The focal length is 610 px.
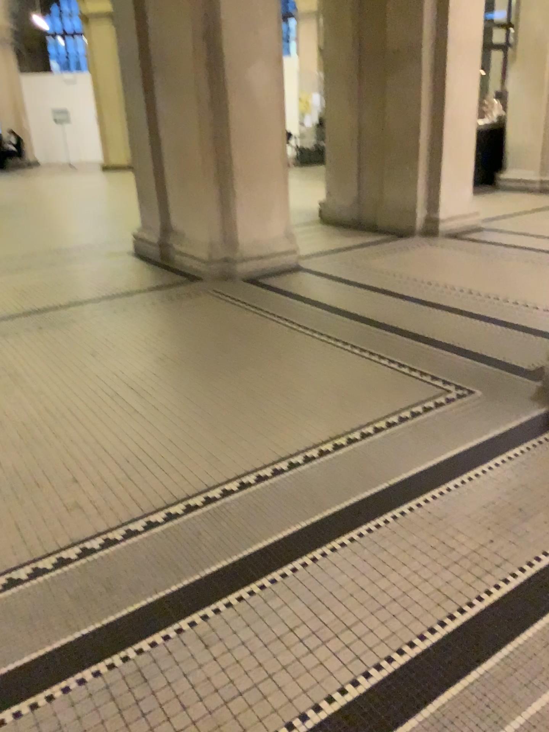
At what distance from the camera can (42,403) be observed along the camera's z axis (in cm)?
317

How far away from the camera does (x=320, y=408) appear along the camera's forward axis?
2945 mm

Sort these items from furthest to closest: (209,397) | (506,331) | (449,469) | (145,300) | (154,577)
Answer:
(145,300), (506,331), (209,397), (449,469), (154,577)

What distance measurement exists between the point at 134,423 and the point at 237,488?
0.78 m

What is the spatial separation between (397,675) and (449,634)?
20cm

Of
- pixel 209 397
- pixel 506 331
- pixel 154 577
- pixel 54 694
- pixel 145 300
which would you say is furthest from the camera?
pixel 145 300

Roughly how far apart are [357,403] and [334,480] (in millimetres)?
673

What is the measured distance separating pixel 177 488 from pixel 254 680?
0.94 m

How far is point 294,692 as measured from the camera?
151 cm

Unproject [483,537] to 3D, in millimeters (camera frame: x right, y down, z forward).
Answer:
(698, 597, 2012)

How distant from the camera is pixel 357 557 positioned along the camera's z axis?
77.1 inches

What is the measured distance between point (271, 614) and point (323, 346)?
2182mm

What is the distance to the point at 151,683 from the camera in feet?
5.09

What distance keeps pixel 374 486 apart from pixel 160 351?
1.92 meters

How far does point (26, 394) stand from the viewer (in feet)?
10.8

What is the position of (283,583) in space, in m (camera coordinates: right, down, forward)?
(0.03, 0.69, 1.86)

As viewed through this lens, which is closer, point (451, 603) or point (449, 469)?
point (451, 603)

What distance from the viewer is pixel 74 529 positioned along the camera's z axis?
2160 mm

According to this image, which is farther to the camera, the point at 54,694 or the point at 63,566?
the point at 63,566

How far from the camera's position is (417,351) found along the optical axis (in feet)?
11.7

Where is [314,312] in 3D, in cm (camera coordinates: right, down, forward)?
(30, -33, 438)

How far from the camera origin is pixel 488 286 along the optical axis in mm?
4758

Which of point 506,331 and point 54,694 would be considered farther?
point 506,331
